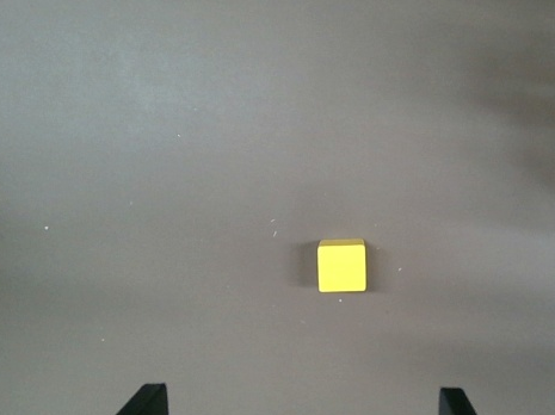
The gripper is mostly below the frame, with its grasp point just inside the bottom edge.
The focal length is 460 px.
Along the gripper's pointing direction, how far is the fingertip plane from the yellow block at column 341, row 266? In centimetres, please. 32.2 centimetres
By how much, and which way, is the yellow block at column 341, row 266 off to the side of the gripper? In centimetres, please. Right by 1.8 centimetres
